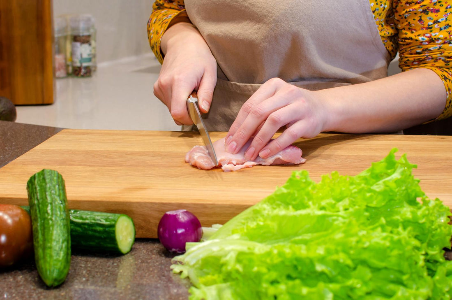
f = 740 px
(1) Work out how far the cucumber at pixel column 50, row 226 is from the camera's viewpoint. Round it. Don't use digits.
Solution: seventy-seven centimetres
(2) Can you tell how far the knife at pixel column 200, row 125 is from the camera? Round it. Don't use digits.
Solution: one hundred ten centimetres
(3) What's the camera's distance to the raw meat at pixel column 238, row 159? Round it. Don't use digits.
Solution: one hundred three centimetres
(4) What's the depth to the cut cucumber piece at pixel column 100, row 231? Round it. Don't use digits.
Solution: eighty-one centimetres
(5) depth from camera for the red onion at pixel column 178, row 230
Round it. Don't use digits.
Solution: eighty-one centimetres
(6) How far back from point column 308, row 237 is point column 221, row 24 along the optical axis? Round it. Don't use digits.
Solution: fifty-two centimetres
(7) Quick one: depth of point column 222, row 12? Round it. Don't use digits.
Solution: one hundred twenty-two centimetres
